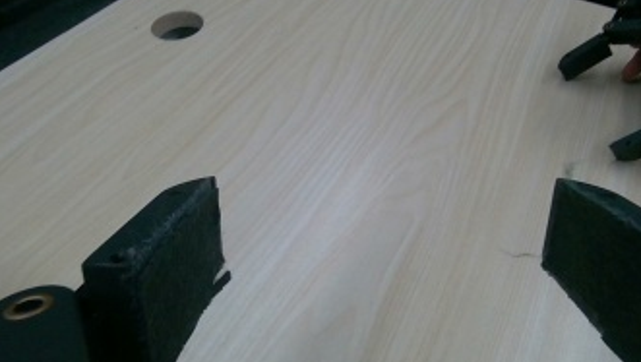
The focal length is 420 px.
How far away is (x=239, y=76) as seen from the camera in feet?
1.20

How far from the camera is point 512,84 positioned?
0.35 metres

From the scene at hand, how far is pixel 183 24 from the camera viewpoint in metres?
0.44

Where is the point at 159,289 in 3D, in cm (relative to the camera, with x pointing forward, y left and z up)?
(7.1, 2.6, -1.8)

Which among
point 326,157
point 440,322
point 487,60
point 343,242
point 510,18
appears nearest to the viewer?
point 440,322

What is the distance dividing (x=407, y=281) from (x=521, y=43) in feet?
0.90

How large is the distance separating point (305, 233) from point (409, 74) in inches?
7.02

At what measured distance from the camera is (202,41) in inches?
15.63

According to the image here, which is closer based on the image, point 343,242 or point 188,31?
point 343,242

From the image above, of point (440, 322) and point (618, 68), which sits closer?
point (440, 322)

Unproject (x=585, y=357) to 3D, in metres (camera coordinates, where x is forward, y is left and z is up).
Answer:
(0.221, -0.145, -0.096)

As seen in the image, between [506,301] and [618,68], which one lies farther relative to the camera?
[618,68]

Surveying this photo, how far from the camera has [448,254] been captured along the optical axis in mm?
259

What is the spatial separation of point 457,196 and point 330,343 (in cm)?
13.1

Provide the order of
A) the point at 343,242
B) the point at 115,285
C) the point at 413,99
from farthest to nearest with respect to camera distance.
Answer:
the point at 413,99 > the point at 343,242 > the point at 115,285

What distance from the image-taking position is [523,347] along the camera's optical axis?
225mm

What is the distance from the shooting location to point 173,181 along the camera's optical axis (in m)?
0.30

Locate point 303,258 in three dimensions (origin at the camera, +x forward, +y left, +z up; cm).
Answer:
(26.2, 1.0, -4.8)

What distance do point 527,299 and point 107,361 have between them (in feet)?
0.78

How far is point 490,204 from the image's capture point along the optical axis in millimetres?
280

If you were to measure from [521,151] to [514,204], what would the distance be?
5.1cm

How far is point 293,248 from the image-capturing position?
0.27 m

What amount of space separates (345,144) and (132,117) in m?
0.17
